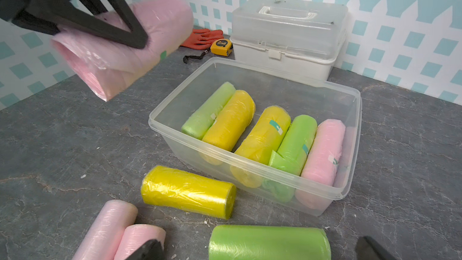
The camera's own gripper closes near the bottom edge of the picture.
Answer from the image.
Input: Range to the green roll at (269,252)? In millimetres, please.
Output: 232 mm
Input: Range to the yellow roll at (189,192)? In millimetres, please.
Output: 274 mm
Input: The gripper must shift which way to line up with the yellow roll at (189,192), left or right?
Output: Left
Input: How far left or right of the fingertips is the green roll at (269,252)? In millimetres, please.
Output: 13 mm right
